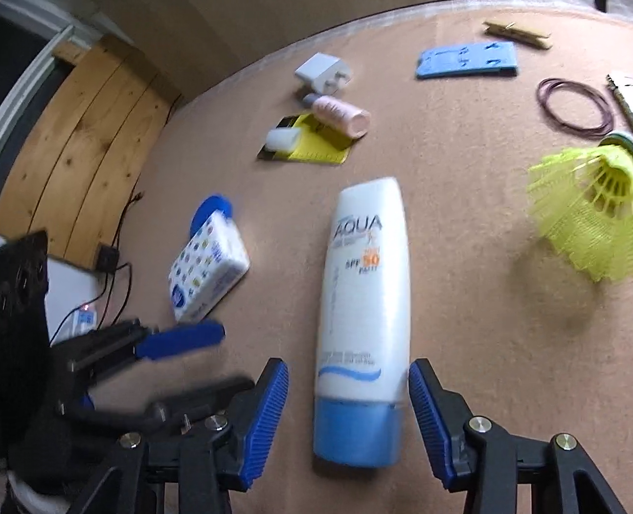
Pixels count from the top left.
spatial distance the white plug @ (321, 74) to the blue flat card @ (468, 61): 118 mm
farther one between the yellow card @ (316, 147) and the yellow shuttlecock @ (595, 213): the yellow card
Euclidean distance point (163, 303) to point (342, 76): 275 mm
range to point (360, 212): 127 mm
